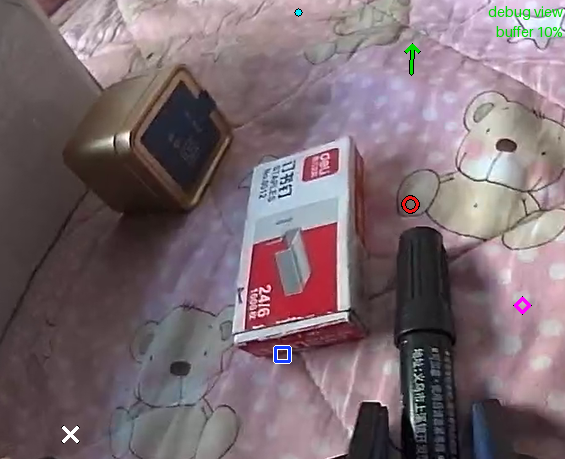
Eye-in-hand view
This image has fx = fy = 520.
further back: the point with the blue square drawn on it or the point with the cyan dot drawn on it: the point with the cyan dot drawn on it
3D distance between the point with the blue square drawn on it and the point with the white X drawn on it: 0.098 m
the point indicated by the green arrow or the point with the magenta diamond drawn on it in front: the point with the magenta diamond drawn on it
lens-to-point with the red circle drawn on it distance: 0.164 m
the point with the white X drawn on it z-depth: 0.181 m
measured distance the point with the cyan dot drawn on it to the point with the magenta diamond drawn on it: 0.228 m
